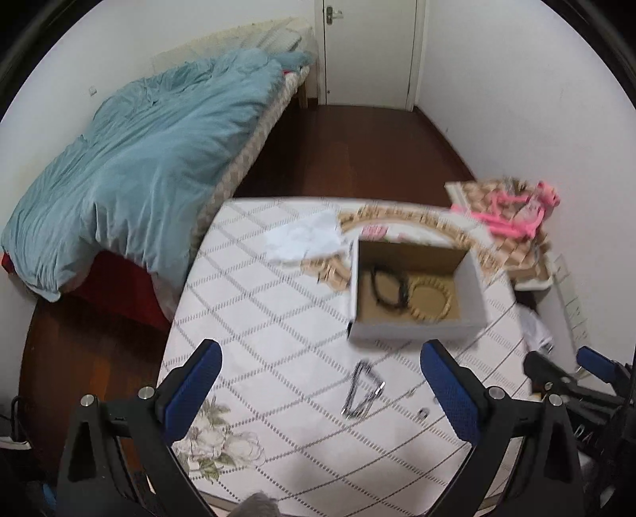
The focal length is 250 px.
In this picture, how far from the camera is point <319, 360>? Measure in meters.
From the lens, point <319, 360> is about 0.299 meters away.

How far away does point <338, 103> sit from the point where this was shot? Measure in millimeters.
Looking through the camera, point <338, 103> is about 1955 millimeters away.

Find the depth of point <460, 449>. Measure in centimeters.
Along the camera's viewing axis, point <460, 449> is 21.4 centimeters out.

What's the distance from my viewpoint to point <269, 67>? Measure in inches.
Measured from the camera, point <269, 67> is 36.6 inches away.

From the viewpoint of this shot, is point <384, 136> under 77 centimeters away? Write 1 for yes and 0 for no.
0

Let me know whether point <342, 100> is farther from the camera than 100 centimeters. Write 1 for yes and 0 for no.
1

